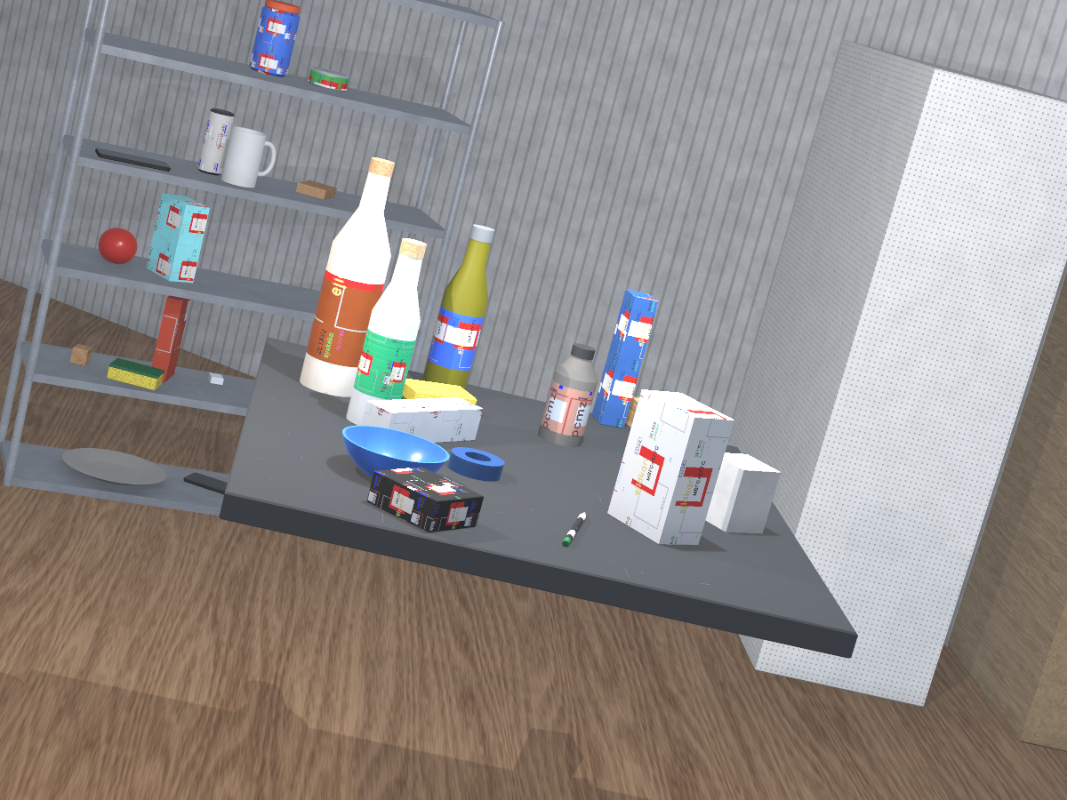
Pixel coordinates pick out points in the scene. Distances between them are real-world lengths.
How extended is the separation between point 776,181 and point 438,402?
8.410ft

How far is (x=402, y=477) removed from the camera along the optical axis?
7.012ft

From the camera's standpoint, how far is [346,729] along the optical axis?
134.58 inches

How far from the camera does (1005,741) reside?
4233 millimetres

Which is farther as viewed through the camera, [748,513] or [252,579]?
[252,579]

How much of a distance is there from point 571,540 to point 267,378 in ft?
1.830

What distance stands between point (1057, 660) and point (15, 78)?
11.254ft

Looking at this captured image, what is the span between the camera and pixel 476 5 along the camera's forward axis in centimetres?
519.7

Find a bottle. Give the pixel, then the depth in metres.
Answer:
(461, 315), 2.674 metres

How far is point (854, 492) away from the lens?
418.0 centimetres

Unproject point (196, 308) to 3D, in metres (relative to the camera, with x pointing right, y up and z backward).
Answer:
(-0.948, 0.257, -5.665)

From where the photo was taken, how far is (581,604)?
439.2 centimetres

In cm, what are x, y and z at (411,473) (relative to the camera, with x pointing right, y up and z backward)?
(-13.1, -7.9, -216.3)

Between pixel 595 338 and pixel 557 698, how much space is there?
150.9 centimetres

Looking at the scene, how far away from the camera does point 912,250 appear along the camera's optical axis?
4063 millimetres

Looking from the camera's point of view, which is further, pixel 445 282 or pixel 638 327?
pixel 445 282

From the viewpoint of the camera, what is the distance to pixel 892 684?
4290 millimetres

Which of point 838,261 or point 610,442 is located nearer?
point 610,442
